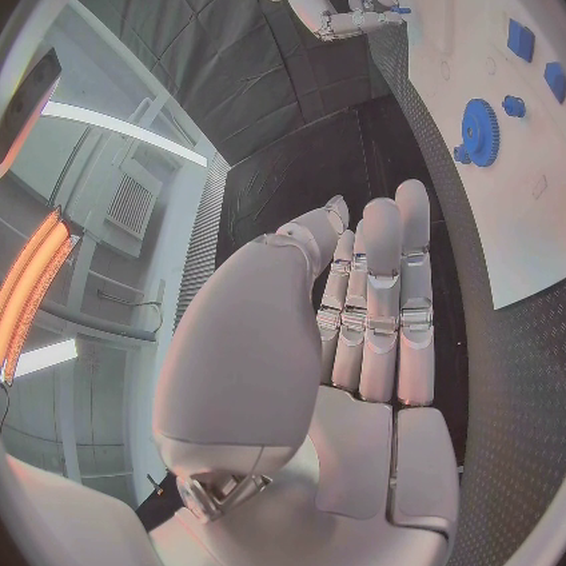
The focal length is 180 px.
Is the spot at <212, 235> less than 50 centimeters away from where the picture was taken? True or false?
False
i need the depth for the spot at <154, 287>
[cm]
Approximately 155.2 centimeters
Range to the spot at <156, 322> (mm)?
Approximately 1435 millimeters
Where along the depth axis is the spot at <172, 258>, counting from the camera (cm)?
Approximately 153.5 centimeters
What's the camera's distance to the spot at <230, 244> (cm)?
Approximately 103.9 centimeters
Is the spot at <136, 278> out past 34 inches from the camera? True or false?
True
